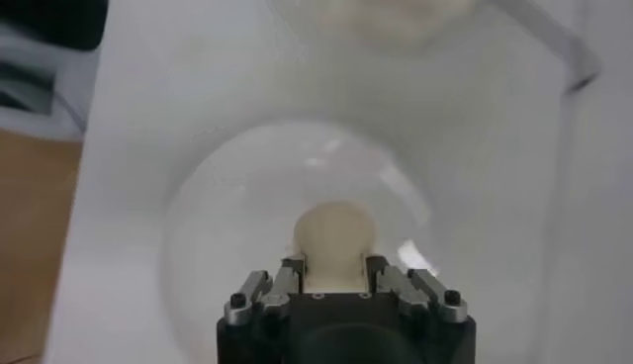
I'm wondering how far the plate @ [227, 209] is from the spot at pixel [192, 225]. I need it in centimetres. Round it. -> Approx. 4 centimetres.
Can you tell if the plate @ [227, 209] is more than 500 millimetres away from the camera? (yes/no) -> No.
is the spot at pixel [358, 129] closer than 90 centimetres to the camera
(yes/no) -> Yes.
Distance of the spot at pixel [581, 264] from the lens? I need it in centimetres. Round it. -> Approx. 46 centimetres.
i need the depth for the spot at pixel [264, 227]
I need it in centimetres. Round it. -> Approx. 37 centimetres.
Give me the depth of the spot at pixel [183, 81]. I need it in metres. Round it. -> Approx. 0.36 metres.
